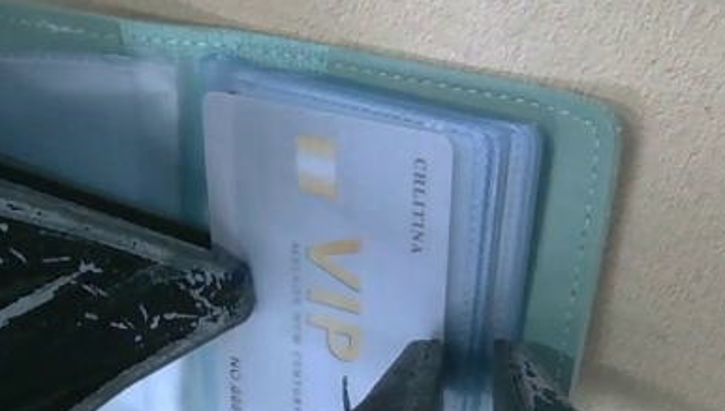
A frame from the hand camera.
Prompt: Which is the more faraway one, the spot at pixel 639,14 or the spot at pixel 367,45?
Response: The spot at pixel 367,45

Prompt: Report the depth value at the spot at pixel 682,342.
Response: 14.3 cm

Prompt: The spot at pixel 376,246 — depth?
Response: 15.2 cm

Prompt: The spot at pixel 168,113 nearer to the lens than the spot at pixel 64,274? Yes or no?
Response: No

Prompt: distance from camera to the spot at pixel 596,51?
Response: 13.4 cm

